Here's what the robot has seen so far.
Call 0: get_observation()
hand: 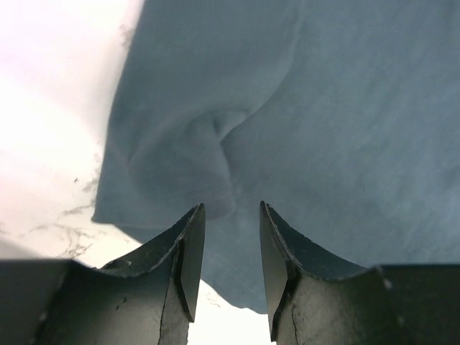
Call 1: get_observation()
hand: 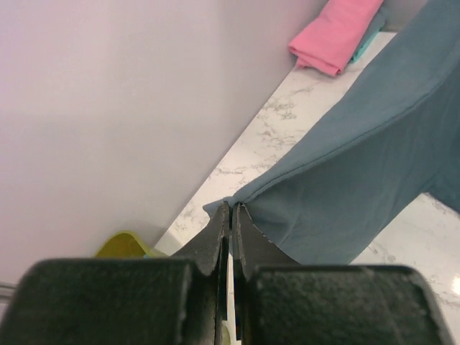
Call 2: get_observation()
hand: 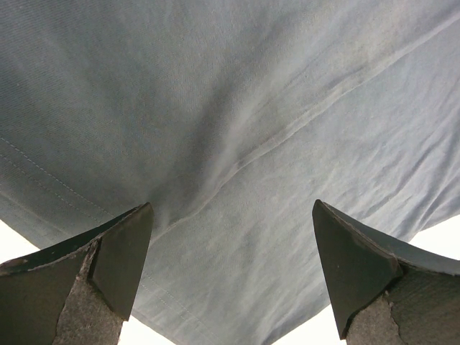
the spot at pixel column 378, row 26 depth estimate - 173 mm
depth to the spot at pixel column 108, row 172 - 147 mm
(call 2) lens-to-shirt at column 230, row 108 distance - 158 mm
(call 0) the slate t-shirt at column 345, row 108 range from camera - 188 mm
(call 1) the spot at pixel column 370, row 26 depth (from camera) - 802 mm
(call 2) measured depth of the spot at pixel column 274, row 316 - 264 mm
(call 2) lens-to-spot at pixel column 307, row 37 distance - 158 mm
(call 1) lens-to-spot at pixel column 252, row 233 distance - 100 mm
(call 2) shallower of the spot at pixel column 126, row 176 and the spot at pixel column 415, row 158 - the spot at pixel column 126, row 176
